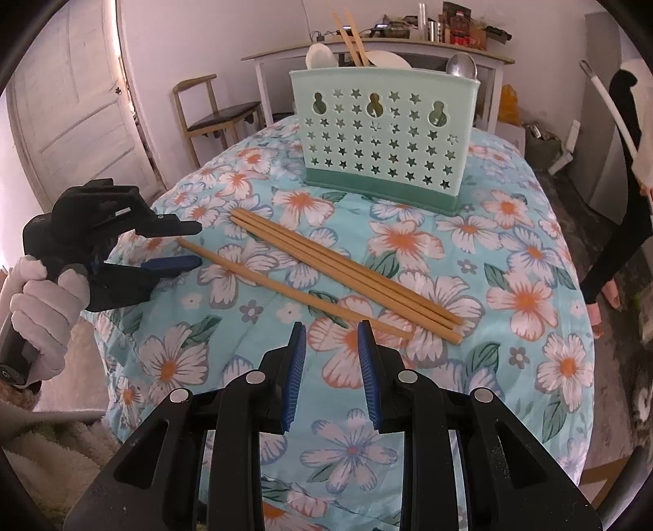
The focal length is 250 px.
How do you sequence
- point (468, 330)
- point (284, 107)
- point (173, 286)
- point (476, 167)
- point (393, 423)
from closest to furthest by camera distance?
1. point (393, 423)
2. point (468, 330)
3. point (173, 286)
4. point (476, 167)
5. point (284, 107)

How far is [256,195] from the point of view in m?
0.254

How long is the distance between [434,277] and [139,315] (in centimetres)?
24.7

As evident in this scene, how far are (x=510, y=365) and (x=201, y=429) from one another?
169mm

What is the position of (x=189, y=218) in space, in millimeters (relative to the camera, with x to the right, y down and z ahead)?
(-165, -58, 250)

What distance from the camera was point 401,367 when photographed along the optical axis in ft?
0.274

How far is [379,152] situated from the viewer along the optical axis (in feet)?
0.728

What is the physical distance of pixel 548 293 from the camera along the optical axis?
15.1 centimetres

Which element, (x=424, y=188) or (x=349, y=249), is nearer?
(x=349, y=249)

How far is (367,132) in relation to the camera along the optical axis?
0.211m

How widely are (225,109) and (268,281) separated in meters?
1.599

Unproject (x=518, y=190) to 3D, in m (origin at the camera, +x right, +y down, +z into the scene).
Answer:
(0.236, -0.100, 0.242)

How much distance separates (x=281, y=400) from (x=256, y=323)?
0.324 ft

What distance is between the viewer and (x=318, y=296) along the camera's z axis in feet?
0.567

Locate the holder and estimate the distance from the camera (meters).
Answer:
[384, 143], 0.213 meters

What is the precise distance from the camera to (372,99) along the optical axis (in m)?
0.183

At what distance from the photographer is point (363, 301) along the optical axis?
16.8cm

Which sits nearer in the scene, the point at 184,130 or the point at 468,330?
the point at 468,330
